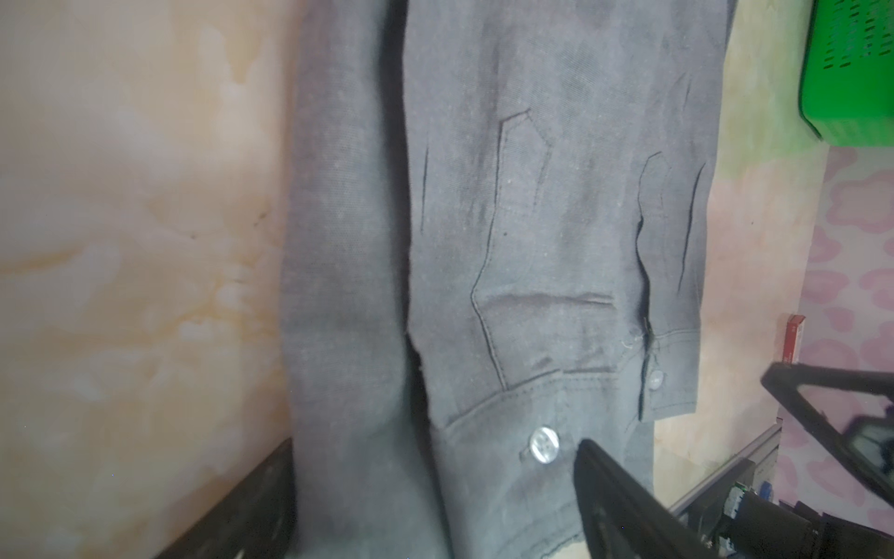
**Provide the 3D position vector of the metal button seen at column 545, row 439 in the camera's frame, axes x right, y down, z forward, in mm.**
(40, 54, 114)

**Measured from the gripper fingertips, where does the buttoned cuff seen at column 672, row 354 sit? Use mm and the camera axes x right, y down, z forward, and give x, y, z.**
(153, -6, 107)

